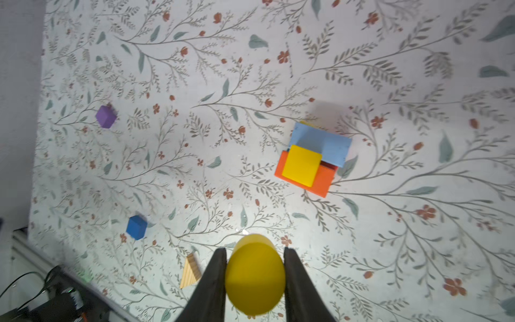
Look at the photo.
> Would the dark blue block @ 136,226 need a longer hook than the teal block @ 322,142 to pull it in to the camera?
yes
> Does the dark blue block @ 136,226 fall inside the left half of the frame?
yes
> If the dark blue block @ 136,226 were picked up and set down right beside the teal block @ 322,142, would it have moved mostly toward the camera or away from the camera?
toward the camera
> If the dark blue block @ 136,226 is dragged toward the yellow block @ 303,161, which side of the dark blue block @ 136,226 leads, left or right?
right
